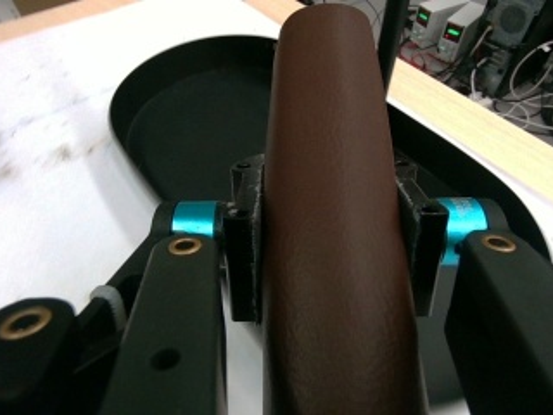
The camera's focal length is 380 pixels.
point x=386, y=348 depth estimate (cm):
7.5
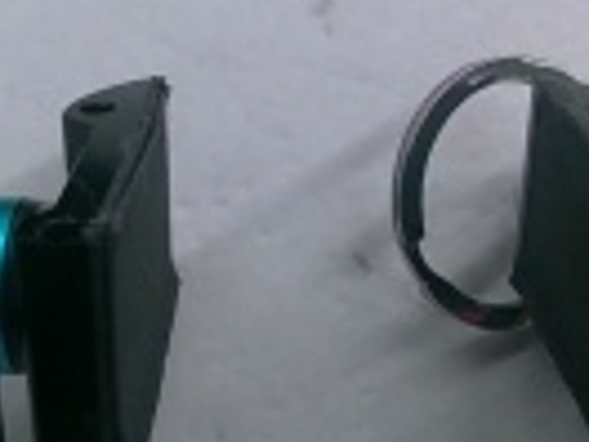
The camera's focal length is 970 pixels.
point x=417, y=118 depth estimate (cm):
12.4
